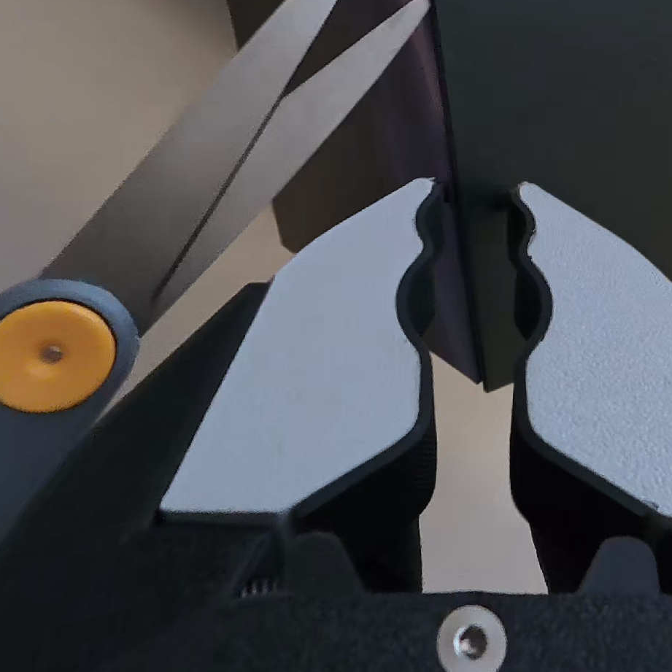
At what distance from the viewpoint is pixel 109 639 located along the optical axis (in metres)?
0.064

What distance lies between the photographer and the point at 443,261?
14.9 cm

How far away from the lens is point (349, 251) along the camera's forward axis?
0.338ft

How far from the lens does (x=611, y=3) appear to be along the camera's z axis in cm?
12.8

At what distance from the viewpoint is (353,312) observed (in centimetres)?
9.1

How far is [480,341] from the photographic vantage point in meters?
0.146

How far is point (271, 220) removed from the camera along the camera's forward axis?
33.5 cm

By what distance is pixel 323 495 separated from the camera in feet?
0.229
